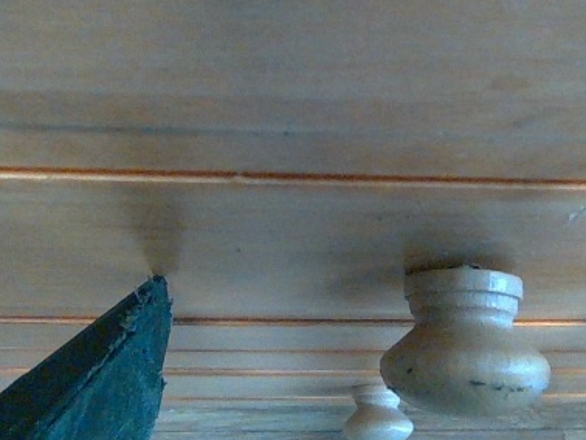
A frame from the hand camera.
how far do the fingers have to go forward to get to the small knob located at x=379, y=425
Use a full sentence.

Along the tool axis, the small knob located at x=379, y=425 sits beyond the tool tip by 63 millimetres.

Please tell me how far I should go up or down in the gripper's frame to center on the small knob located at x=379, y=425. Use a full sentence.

The up/down offset of the small knob located at x=379, y=425 from the tool axis, in gripper coordinates, is 120 millimetres down.

